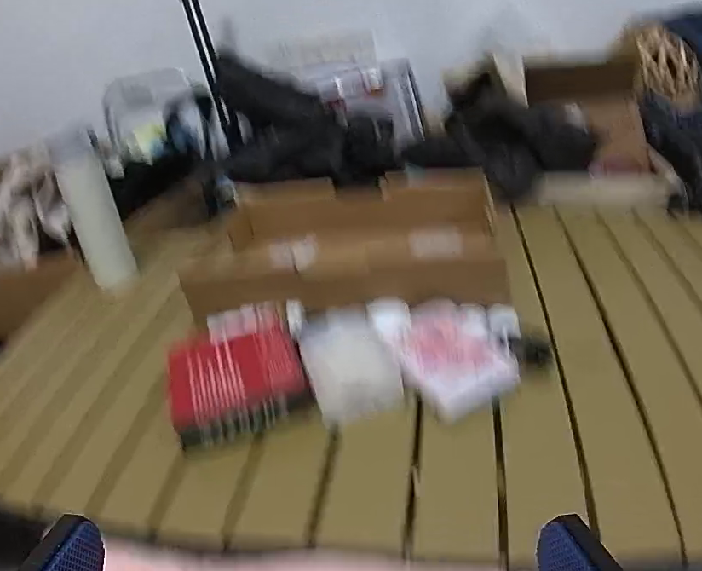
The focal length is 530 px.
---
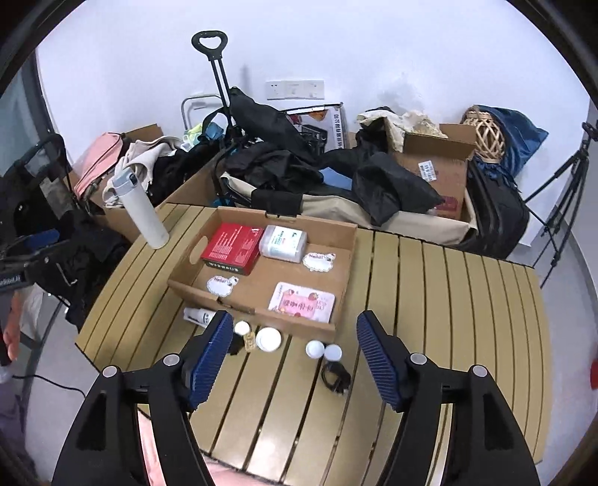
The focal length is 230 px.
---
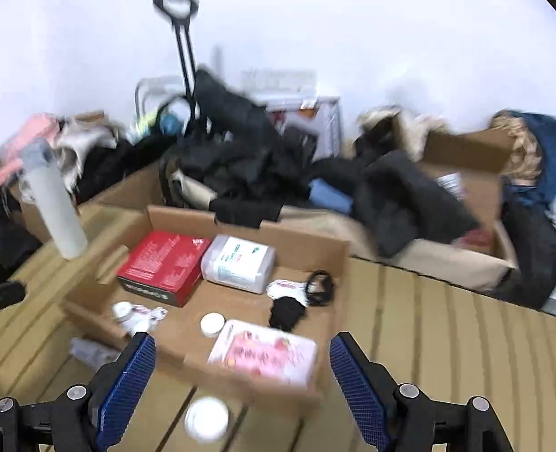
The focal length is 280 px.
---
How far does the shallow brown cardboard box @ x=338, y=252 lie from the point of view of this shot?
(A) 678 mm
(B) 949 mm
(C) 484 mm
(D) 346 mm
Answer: (D) 346 mm
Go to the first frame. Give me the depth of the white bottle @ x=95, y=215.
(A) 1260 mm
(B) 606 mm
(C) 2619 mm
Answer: (B) 606 mm
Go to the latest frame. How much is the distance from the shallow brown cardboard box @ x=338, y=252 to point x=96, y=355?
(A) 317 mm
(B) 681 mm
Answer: (A) 317 mm
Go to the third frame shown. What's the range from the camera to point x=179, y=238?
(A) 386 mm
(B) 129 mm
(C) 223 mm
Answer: (A) 386 mm
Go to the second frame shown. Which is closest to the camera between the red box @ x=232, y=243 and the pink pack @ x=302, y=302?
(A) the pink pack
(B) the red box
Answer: (A) the pink pack
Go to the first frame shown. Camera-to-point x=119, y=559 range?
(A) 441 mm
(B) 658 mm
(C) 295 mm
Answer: (C) 295 mm
